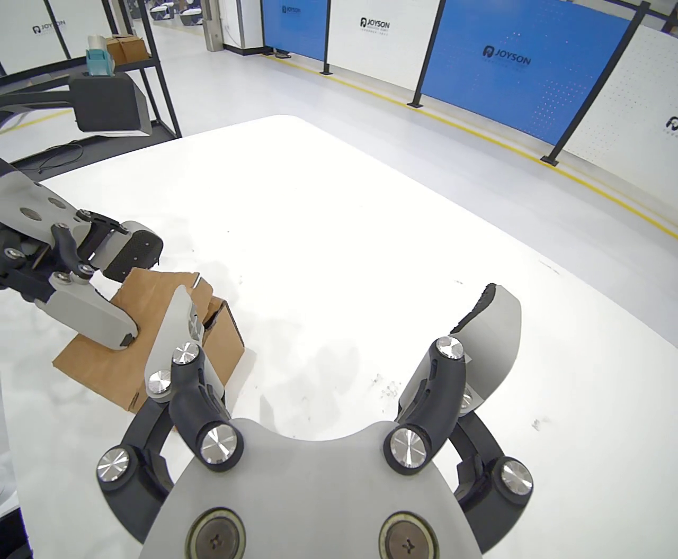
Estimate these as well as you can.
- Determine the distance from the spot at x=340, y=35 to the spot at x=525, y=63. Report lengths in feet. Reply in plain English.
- In the real scene, the spot at x=340, y=35 and the spot at x=525, y=63 are separated by 6.6 ft, point to point.
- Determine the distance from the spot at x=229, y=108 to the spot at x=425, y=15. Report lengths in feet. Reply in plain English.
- In the real scene, the spot at x=229, y=108 and the spot at x=425, y=15 are separated by 6.6 ft, point to point.
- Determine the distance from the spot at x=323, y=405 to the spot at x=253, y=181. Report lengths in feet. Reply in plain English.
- In the real scene, the spot at x=323, y=405 and the spot at x=253, y=181 are separated by 1.2 ft, point to point.
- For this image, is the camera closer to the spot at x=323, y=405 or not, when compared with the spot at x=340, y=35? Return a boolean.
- true
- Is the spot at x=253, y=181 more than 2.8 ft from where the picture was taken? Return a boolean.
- false
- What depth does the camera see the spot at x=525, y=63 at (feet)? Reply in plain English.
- The spot at x=525, y=63 is at a depth of 5.8 ft.
